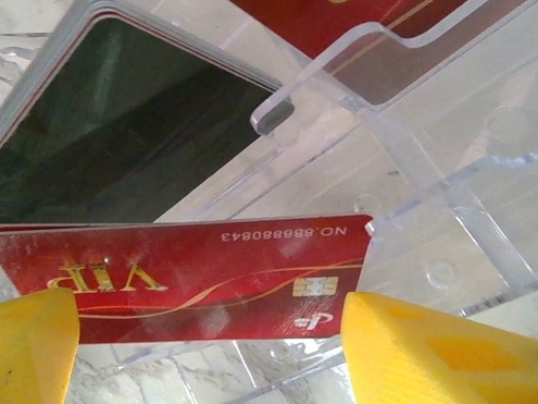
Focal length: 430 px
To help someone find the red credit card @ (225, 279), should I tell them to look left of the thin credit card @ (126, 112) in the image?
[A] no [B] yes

[A] no

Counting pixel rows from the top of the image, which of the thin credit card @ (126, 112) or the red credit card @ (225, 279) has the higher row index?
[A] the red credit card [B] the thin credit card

[A] the red credit card

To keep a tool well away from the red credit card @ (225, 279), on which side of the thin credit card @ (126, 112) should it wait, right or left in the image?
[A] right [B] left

[B] left

